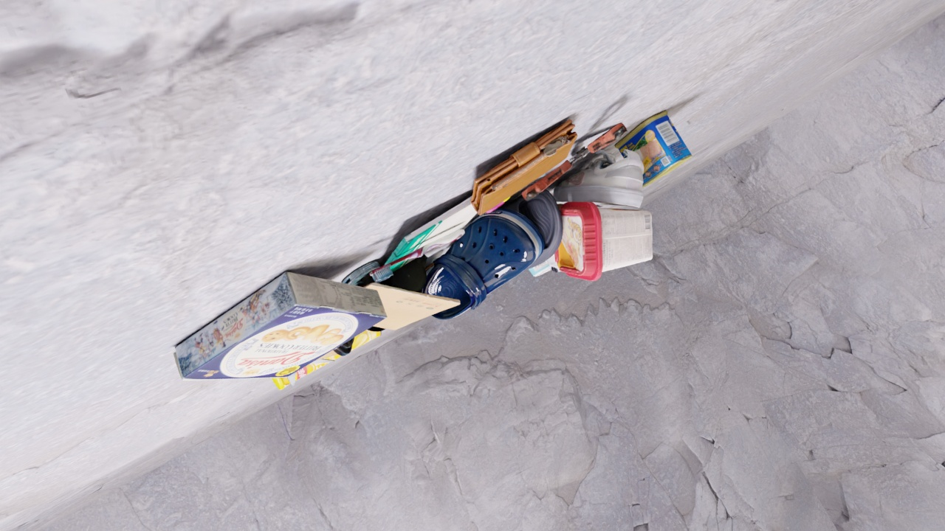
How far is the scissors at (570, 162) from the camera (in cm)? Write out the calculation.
Edge pixels: (521, 193), (623, 124)
Physical span parallel to the image plane ≈ 16.2 cm
Span in the image = √((623 − 521)² + (193 − 124)²) = 123 px
Focal length ≈ 680 px
Distance from the camera = focal length × physical span ÷ span in the image = 680 × 16.2 ÷ 123 = 89.6 cm
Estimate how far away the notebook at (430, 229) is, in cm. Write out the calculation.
Edge pixels: (385, 266), (476, 210)
Physical span parallel to the image plane ≈ 14.4 cm
Span in the image = √((476 − 385)² + (266 − 210)²) = 107 px
Distance from the camera = focal length × physical span ÷ span in the image = 680 × 14.4 ÷ 107 = 91.5 cm
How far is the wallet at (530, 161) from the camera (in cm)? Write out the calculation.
Edge pixels: (471, 203), (574, 132)
Physical span parallel to the image plane ≈ 14.6 cm
Span in the image = √((574 − 471)² + (203 − 132)²) = 125 px
Distance from the camera = focal length × physical span ÷ span in the image = 680 × 14.6 ÷ 125 = 79.4 cm
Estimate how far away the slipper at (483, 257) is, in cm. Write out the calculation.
Edge pixels: (433, 316), (539, 234)
Physical span parallel to the image plane ≈ 20.2 cm
Span in the image = √((539 − 433)² + (316 − 234)²) = 134 px
Distance from the camera = focal length × physical span ÷ span in the image = 680 × 20.2 ÷ 134 = 102.5 cm
